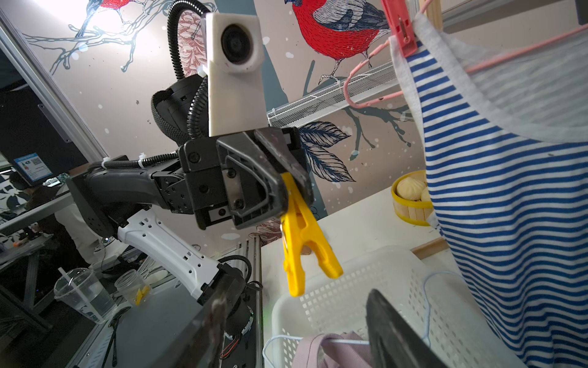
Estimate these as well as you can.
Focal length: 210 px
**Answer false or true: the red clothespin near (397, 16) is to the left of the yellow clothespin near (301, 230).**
false

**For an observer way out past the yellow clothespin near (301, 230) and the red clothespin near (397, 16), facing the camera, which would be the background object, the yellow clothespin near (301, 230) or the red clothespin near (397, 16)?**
the yellow clothespin

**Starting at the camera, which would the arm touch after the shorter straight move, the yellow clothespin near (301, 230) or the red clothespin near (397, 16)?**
the yellow clothespin

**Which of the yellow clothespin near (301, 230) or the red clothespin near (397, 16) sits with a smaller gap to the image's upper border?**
the red clothespin

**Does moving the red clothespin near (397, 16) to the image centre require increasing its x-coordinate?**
no

